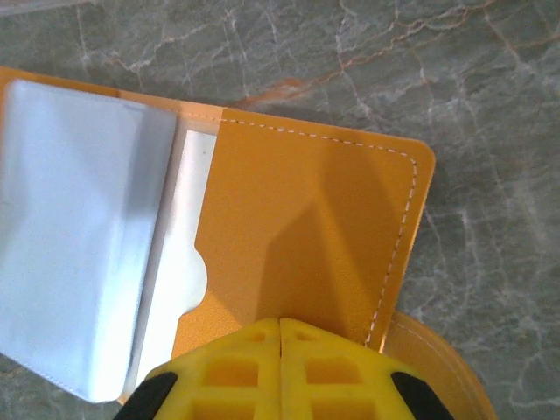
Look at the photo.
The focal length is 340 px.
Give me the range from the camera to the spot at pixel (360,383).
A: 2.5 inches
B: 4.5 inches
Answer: A
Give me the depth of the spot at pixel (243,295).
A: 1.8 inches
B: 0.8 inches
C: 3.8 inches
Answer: C
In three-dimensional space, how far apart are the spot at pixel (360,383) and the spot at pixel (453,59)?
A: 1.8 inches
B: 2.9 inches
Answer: B
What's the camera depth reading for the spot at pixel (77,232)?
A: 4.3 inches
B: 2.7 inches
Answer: A
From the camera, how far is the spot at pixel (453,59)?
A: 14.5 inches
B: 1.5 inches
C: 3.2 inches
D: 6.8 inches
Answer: C
